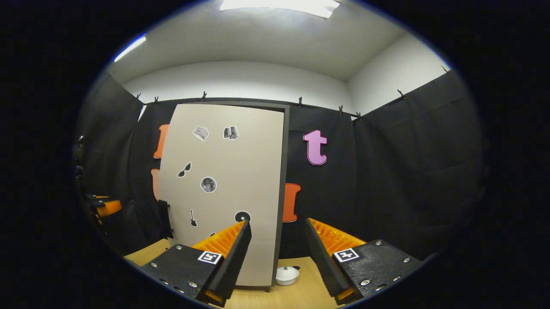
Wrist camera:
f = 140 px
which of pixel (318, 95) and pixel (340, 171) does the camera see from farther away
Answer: Pixel (318, 95).
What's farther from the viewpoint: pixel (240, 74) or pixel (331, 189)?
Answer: Pixel (240, 74).
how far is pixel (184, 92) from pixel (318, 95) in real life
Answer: 147.2 centimeters.
